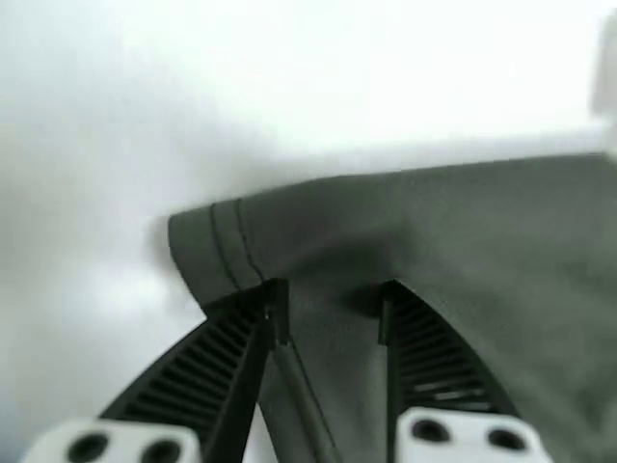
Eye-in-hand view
[request] In this picture, how far from the camera is the surface at column 493, row 189?
[reply] Roughly 14.2 cm from the viewpoint.
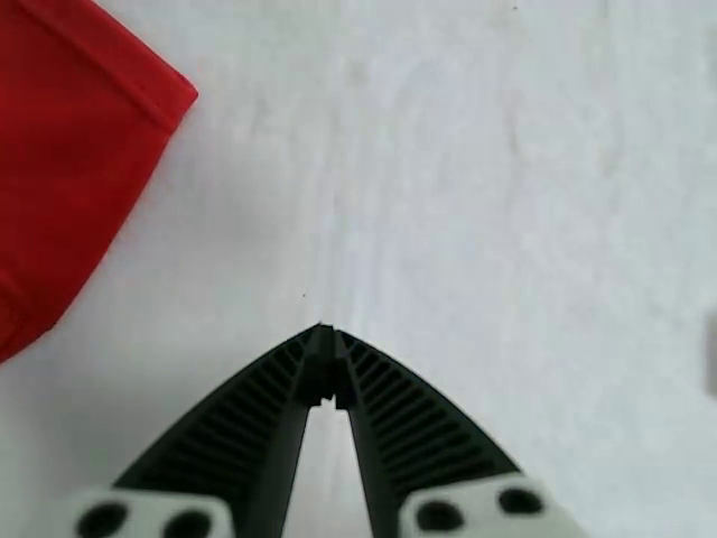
[request] In this picture, how far from the camera is the surface at column 76, row 182?
[reply] Roughly 16.5 cm from the viewpoint.
